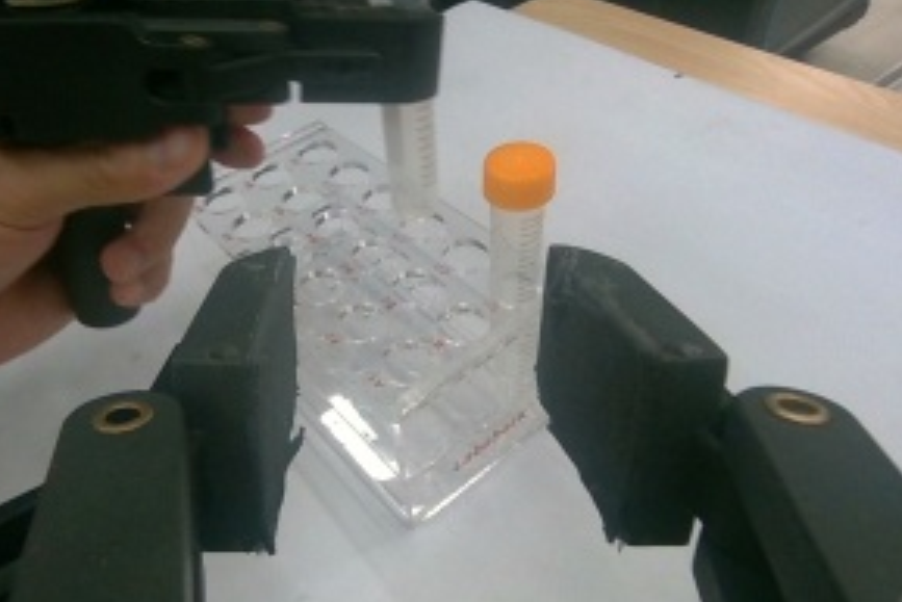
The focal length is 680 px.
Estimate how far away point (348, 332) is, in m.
0.228
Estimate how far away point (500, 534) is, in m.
0.244
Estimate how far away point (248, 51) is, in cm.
17.1
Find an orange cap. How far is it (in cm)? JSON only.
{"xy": [519, 160], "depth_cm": 19.5}
